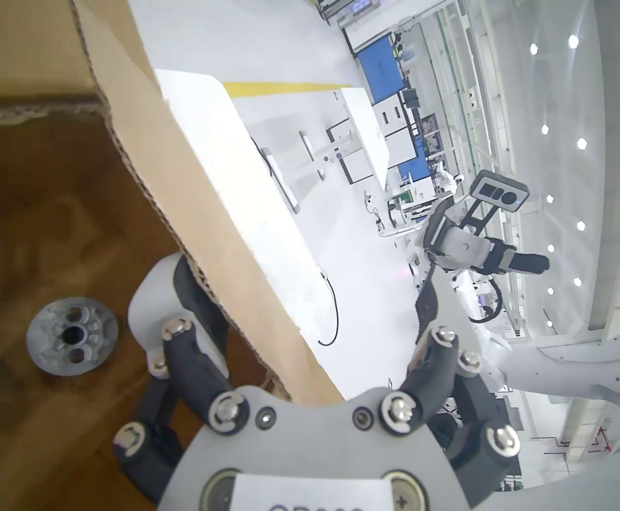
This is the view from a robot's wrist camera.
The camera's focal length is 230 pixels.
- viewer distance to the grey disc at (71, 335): 0.16 m
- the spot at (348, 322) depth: 2.13 m
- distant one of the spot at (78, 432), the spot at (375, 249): the spot at (375, 249)
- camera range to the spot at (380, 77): 4.65 m
